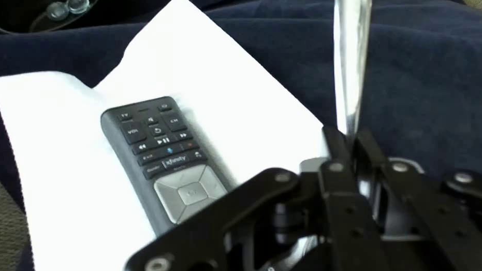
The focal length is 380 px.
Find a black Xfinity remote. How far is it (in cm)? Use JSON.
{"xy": [176, 179], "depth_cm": 21.9}
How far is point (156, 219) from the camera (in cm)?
20.8
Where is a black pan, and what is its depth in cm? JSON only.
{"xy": [45, 0], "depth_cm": 34.9}
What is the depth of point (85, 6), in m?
0.35
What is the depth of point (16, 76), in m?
0.26
